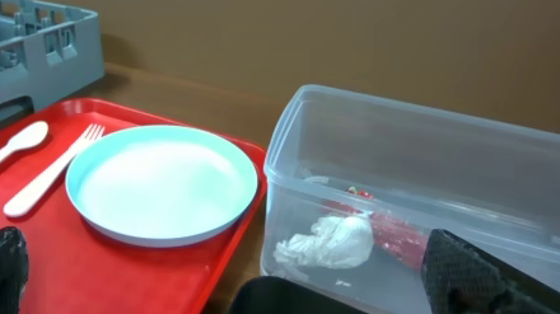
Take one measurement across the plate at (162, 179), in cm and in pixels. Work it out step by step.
True size: about 17.7 cm
Edges: (66, 186), (256, 186)
Size in pixels = 256 - 66 = 190 px
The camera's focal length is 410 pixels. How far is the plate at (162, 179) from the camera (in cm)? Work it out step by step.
Distance = focal length * true size / size in pixels = 410 * 17.7 / 190 = 38.2 cm
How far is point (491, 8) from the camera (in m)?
0.49
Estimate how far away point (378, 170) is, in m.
0.43
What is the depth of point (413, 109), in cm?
39.7
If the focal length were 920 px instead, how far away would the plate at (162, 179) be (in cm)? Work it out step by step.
Distance = focal length * true size / size in pixels = 920 * 17.7 / 190 = 85.7 cm
